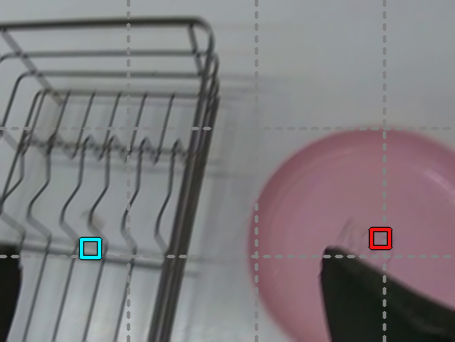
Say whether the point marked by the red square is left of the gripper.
no
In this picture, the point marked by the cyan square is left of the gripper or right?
left
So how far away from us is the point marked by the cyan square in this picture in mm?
512 mm
